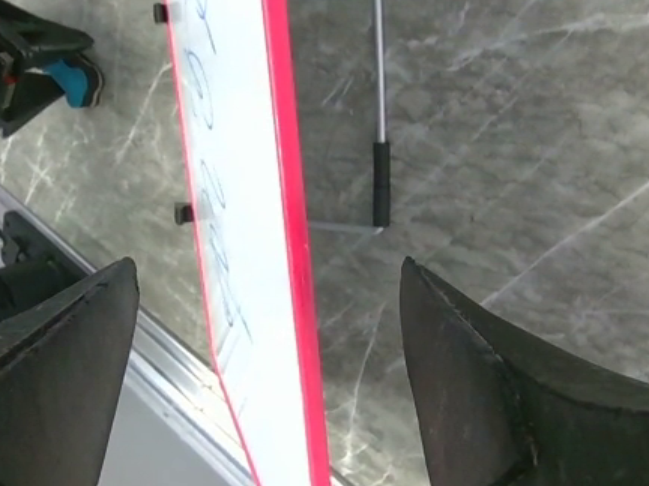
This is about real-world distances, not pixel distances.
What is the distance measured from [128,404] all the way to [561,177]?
46.6cm

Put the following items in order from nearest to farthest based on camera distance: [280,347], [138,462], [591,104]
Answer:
1. [280,347]
2. [591,104]
3. [138,462]

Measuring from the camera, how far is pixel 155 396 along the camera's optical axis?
1.842 feet

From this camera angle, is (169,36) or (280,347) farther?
(169,36)

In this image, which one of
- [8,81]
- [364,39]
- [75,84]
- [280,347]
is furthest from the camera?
[75,84]

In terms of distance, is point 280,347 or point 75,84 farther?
point 75,84

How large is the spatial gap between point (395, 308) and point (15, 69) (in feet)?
1.048

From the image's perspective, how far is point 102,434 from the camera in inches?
4.83

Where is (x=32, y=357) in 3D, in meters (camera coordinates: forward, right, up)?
(0.088, -0.045, -0.018)

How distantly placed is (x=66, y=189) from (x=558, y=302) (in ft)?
1.491

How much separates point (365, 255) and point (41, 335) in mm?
307

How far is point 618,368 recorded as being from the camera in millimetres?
324

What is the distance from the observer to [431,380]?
0.116m

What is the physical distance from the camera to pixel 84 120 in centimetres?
52.0

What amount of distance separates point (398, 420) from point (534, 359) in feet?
1.117

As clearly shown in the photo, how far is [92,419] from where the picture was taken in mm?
116

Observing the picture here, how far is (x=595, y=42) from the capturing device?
28.7 cm

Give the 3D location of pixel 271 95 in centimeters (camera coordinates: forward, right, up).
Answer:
(16.1, -1.5, 4.1)

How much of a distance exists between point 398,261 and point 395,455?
14.1cm

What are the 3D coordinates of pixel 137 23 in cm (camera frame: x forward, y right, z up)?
(45.3, -15.0, 17.6)

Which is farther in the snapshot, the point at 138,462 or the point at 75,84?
the point at 138,462

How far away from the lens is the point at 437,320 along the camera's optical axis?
110 mm

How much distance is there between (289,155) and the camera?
16.5 cm
